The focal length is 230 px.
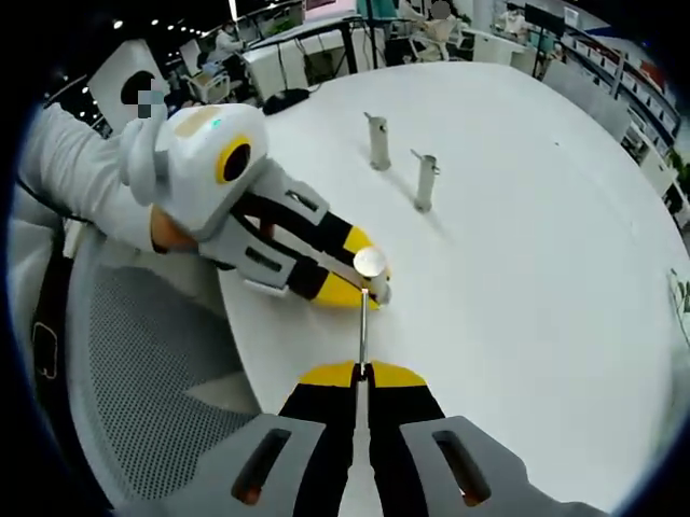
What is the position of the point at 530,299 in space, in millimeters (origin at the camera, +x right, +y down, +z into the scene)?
(161, 35, 162)

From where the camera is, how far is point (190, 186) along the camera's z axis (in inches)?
3.10

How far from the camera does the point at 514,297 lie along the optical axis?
16.6cm

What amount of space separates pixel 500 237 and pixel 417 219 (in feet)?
0.291

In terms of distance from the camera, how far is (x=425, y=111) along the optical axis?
1.032 ft

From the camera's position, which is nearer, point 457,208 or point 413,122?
point 457,208

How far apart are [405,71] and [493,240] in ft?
1.769

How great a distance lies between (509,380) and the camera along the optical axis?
13.6 centimetres

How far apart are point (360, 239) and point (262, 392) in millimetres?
152

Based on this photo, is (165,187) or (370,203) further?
(370,203)

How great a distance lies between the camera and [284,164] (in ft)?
0.944

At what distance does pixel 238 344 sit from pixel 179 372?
0.234ft

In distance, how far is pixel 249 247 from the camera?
134 mm

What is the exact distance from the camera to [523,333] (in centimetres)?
15.1

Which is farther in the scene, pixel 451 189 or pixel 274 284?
pixel 451 189

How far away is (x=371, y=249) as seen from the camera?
5.31 inches

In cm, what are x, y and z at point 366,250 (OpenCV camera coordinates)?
(0.6, -0.7, 13.5)
